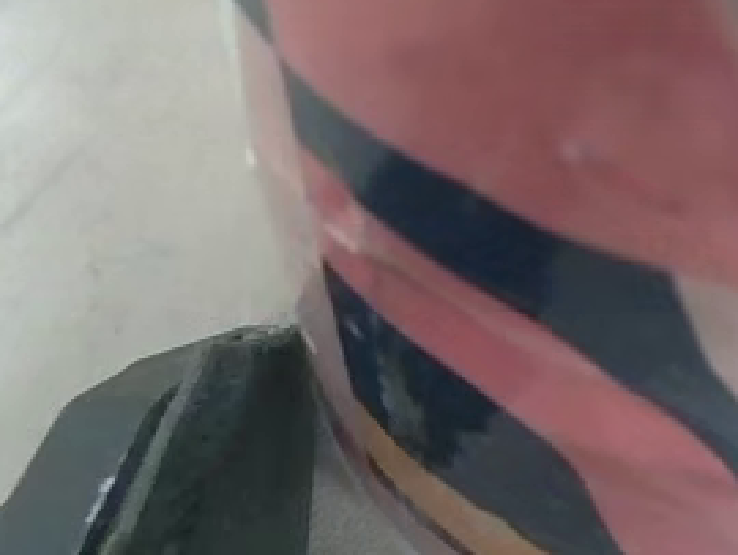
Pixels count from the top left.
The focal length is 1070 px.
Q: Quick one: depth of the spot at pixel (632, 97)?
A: 4.8 cm
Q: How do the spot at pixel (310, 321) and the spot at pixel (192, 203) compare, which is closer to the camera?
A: the spot at pixel (310, 321)
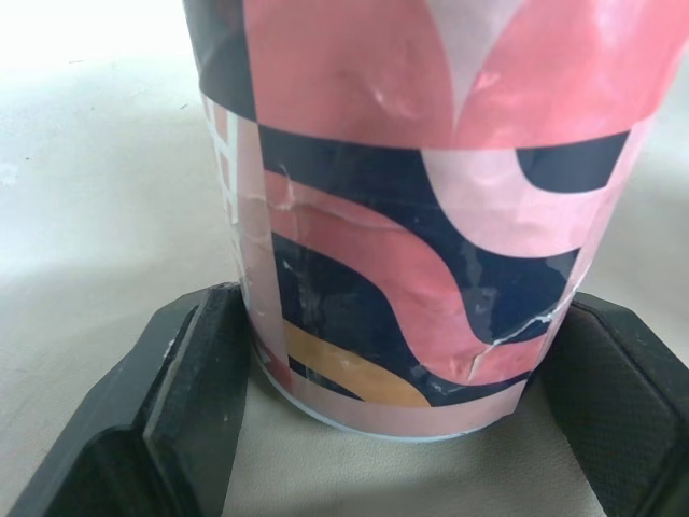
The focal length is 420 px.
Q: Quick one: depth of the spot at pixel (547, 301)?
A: 6.0 cm
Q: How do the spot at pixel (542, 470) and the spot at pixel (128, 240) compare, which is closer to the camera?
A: the spot at pixel (542, 470)
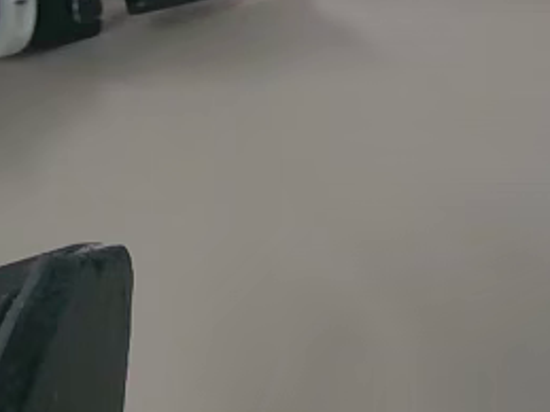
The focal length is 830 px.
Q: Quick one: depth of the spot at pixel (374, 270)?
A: 21.6 cm
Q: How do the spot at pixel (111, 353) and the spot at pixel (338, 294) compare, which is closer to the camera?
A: the spot at pixel (111, 353)
